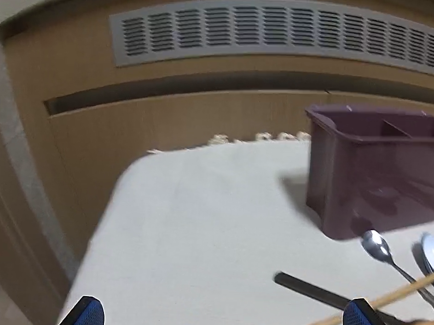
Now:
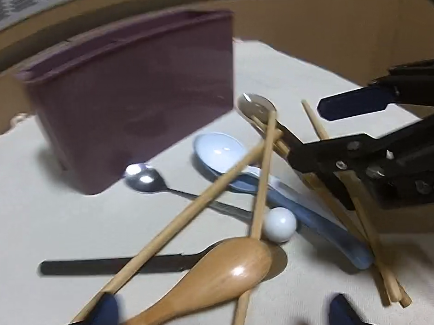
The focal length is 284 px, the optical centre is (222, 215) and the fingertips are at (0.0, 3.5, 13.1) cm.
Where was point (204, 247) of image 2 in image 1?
[409, 318]
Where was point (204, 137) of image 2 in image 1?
[429, 236]
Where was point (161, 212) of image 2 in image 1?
[385, 279]
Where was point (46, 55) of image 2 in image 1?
[326, 105]
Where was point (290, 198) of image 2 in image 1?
out of view
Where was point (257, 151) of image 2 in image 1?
out of view
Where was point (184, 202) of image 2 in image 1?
[403, 279]
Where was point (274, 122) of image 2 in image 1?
out of view
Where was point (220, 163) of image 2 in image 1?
out of view
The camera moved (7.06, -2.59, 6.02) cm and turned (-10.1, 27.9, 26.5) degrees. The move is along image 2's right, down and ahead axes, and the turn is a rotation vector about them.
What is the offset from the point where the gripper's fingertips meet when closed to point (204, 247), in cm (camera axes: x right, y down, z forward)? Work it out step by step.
Same point in image 1: (409, 318)
Lens distortion: too large to triangulate
Estimated depth ≈ 17.5 cm
Right of the camera = (x - centre x) × depth / focal length = (204 - 222) × 17.5 / 284 = -1.1 cm
Down from the camera = (y - centre y) × depth / focal length = (247 - 215) × 17.5 / 284 = 2.0 cm
Offset = (right, down, depth) - fingertips = (-1.1, 2.0, 17.5) - (0.0, 3.5, 13.1) = (-1.1, -1.5, 4.4) cm
Between the fingers? no
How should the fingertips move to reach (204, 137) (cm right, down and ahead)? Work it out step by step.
Same point in image 1: (429, 236)
Lens distortion: too large to triangulate
Estimated depth ≈ 21.7 cm
Right of the camera ≈ -1.5 cm
Down from the camera ≈ -6.1 cm
Offset = (right, down, depth) - fingertips = (-1.5, -6.1, 21.7) - (0.0, 3.5, 13.1) = (-1.5, -9.6, 8.6) cm
Between the fingers? no
